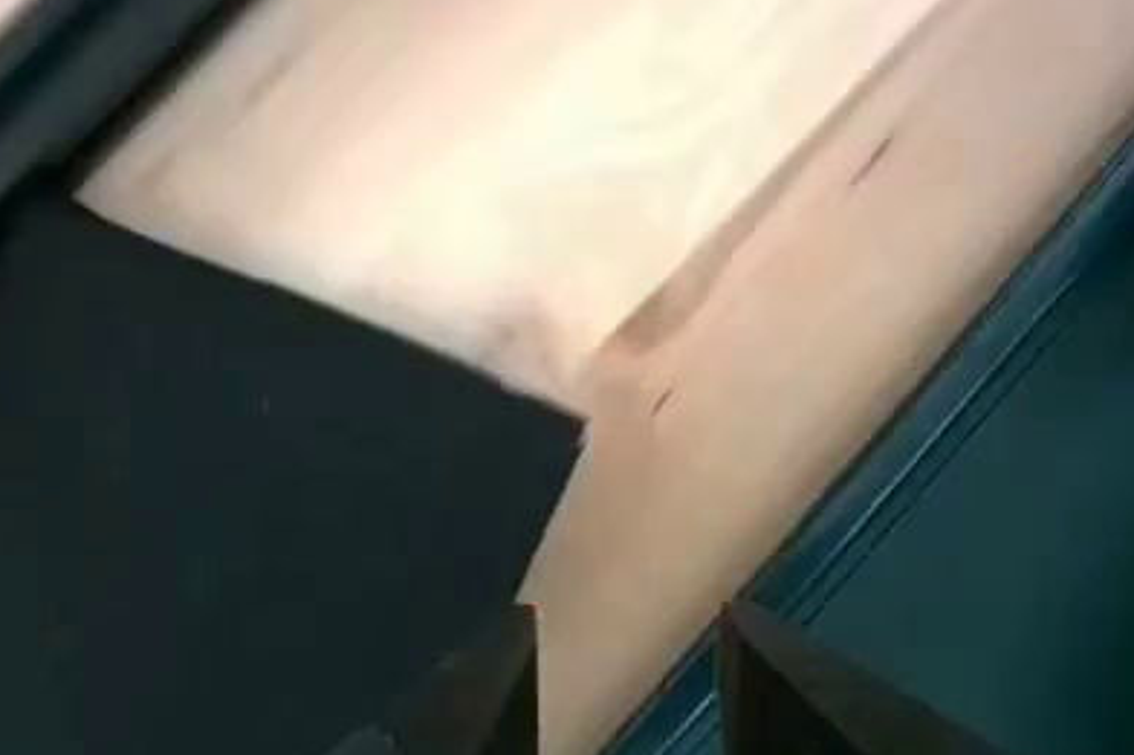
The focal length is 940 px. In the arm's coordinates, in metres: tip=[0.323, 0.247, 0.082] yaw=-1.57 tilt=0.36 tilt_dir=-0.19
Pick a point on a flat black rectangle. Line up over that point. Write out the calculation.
Flat black rectangle: at (175, 565)
Going straight down, the gripper lands at: (573, 579)
Offset right in the image ≈ -0.082 m
Offset up in the image ≈ 0.003 m
Image right, in the arm's axes = (cos(yaw), sin(yaw)) = (cos(-1.57), sin(-1.57)) = (0.001, -1.000)
Image up, in the arm's axes = (-sin(yaw), cos(yaw)) = (1.000, 0.001)
Move = offset right × image right + offset up × image up = -0.082 × (0.001, -1.000) + 0.003 × (1.000, 0.001) = (0.003, 0.082) m
Goal = tip + move = (0.323, 0.247) + (0.003, 0.082) = (0.326, 0.329) m
Length of the move = √(0.003² + 0.082²) = 0.082 m
Lined up to begin with (within 0.02 m)? 0.082 ≥ 0.02, so no
